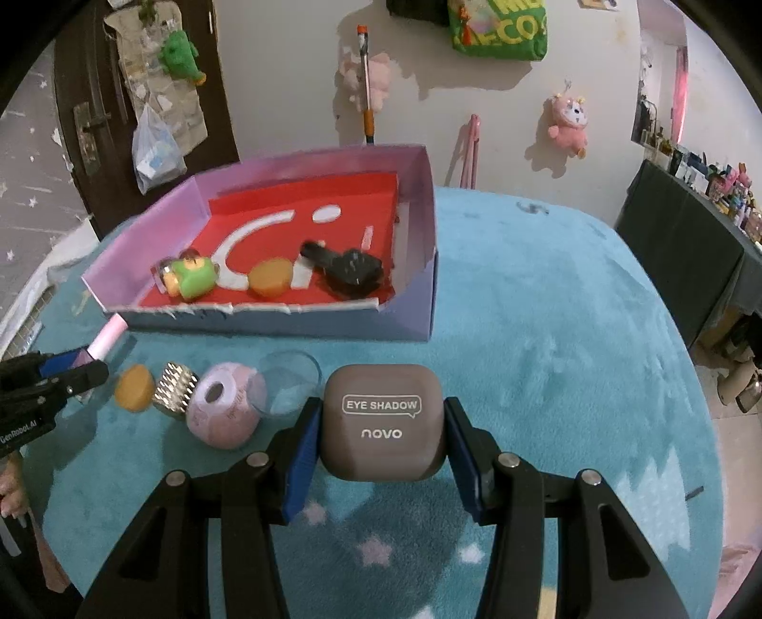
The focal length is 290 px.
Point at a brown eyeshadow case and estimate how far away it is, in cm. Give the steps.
Position in the image: (382, 431)
Endpoints: (321, 422), (443, 422)
Size in the image = 443 - 321 = 122 px
Real size: about 4.7 cm
Distance from the camera = focal length * real size / size in the image = 290 * 4.7 / 122 = 11.2 cm
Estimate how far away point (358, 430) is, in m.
0.10
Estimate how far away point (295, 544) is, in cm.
10.7
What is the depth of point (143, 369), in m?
0.16
